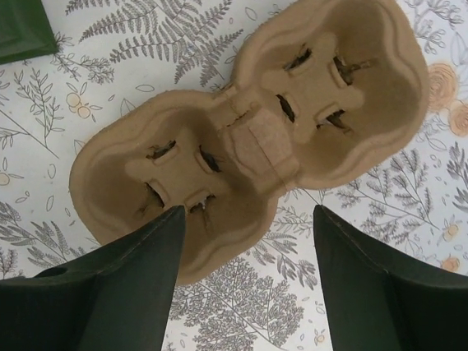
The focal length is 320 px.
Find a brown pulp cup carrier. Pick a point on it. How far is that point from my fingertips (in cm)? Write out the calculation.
Where the fingertips would meet: at (248, 212), depth ≈ 14.9 cm
Brown pulp cup carrier: at (325, 97), depth ≈ 22.4 cm
Ahead = object depth − fingertip depth = 22.4 − 14.9 = 7.5 cm
Right of the fingertips ≈ 5.3 cm
Down from the fingertips ≈ -7.1 cm
Total distance = √(ahead² + right² + down²) = √(7.5² + 5.3² + (-7.1)²) = 11.6 cm
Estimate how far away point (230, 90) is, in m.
0.176
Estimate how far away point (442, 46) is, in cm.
25.9
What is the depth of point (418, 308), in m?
0.056
